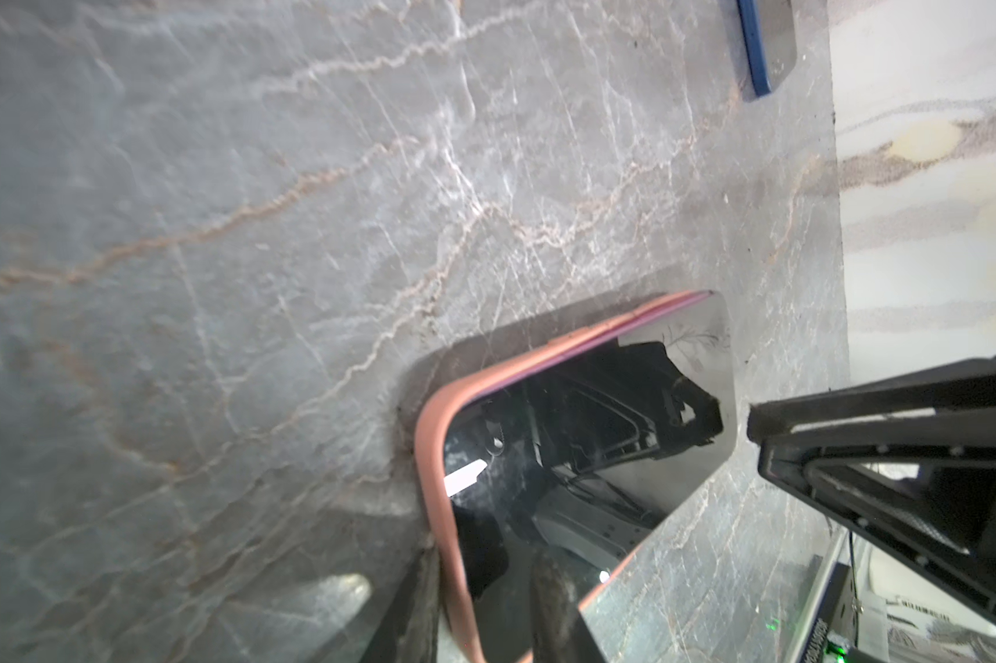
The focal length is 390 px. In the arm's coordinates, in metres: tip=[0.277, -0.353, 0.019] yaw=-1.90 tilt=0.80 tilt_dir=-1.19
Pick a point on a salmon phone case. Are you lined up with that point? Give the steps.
Salmon phone case: pixel (494, 378)
Going straight down, the gripper lands at: (475, 568)
Error right in the picture ≈ 0.006 m
Error up in the picture ≈ 0.042 m
Picture right, in the arm's axes = (cos(yaw), sin(yaw)) = (cos(-1.90), sin(-1.90)) = (-0.323, -0.946)
Picture up, in the arm's axes = (-sin(yaw), cos(yaw)) = (0.946, -0.323)
Move = error right × picture right + error up × picture up = 0.006 × (-0.323, -0.946) + 0.042 × (0.946, -0.323) = (0.038, -0.019) m
New position = tip + move = (0.277, -0.353) + (0.038, -0.019) = (0.315, -0.372) m
Distance to move = √(0.038² + (-0.019)²) = 0.042 m
Lined up (within 0.02 m)? 0.042 ≥ 0.02, so no
